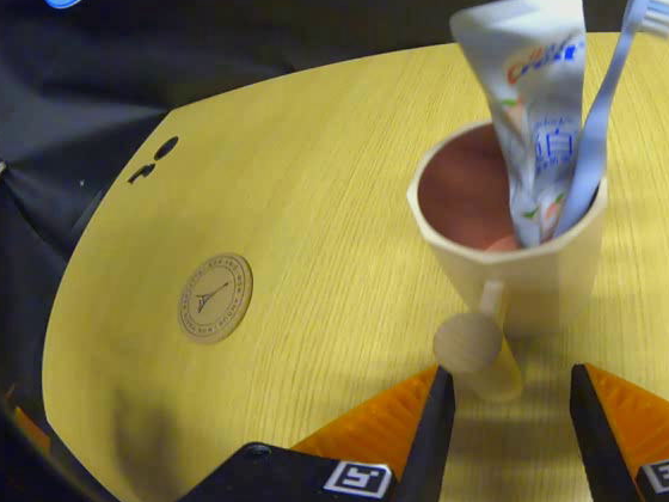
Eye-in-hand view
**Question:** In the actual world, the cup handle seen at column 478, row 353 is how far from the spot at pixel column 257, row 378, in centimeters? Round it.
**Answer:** My estimate is 19 centimeters.

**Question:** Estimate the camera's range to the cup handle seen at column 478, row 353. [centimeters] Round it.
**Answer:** It's about 10 centimeters away.

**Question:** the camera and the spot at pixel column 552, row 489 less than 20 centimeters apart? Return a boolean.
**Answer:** true

